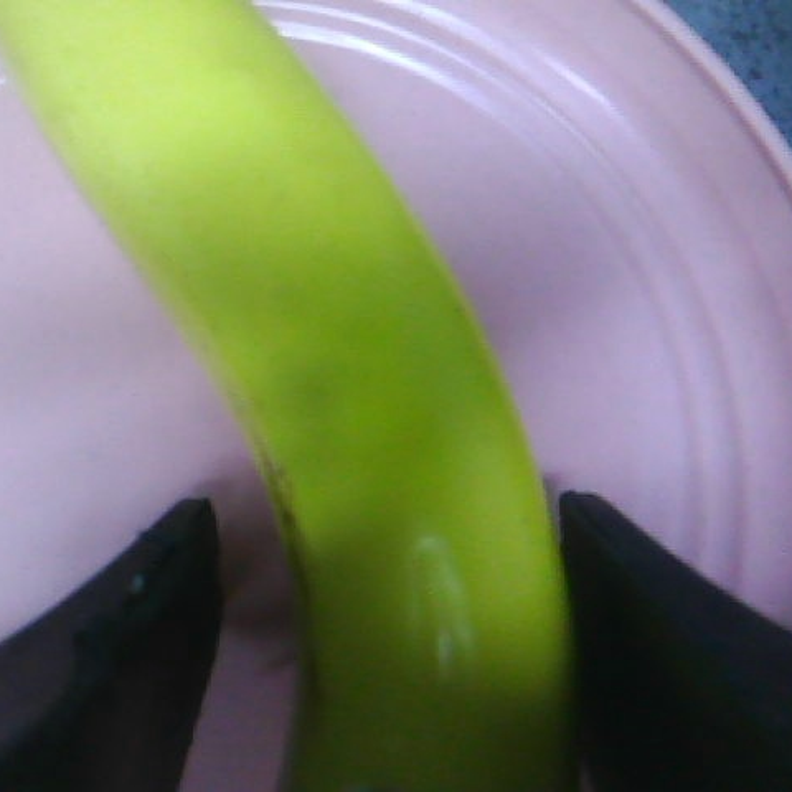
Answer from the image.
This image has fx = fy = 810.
[request] Find the distance between the banana @ (353,428) and the camera.
[reply] 9.2 cm
